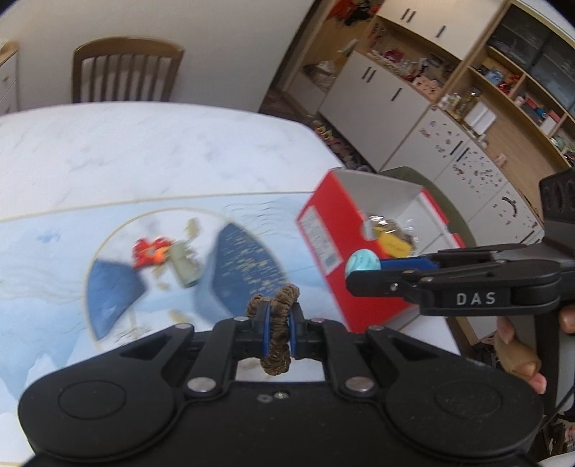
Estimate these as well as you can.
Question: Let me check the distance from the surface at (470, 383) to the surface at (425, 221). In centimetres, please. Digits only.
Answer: 52.8

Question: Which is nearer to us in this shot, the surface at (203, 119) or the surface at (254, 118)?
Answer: surface at (203, 119)

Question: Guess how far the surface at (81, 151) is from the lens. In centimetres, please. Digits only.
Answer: 32.2

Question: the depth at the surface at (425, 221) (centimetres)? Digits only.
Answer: 50.5

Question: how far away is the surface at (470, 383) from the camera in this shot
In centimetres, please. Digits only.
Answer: 4.8

